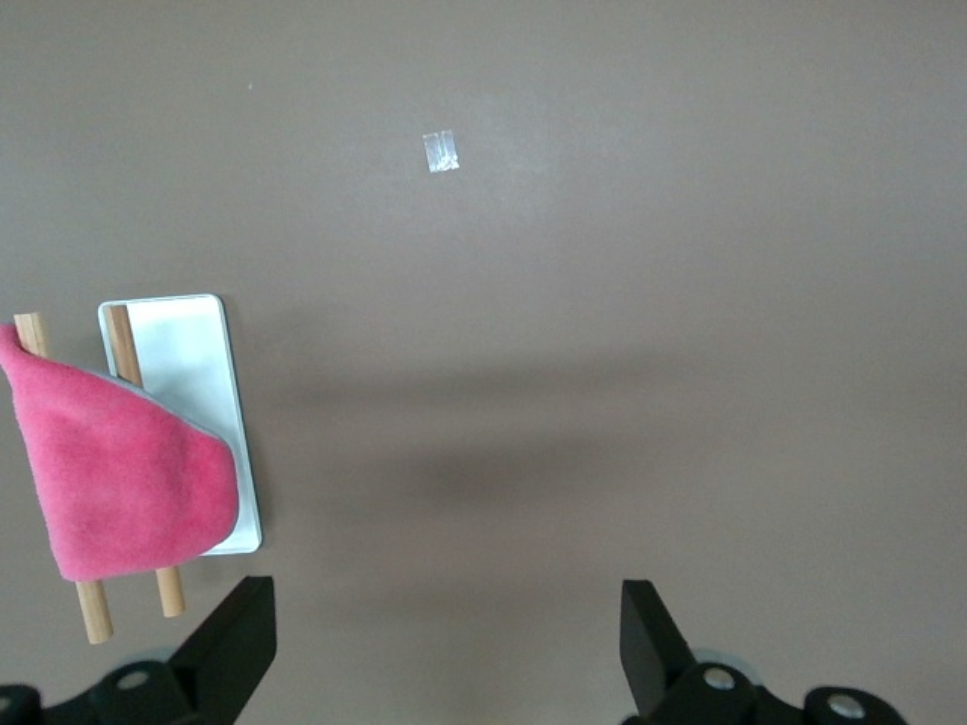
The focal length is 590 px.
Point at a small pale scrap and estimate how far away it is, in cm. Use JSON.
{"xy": [441, 153], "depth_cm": 47.1}
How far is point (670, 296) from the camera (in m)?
0.49
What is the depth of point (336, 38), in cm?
45.5
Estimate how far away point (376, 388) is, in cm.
51.1
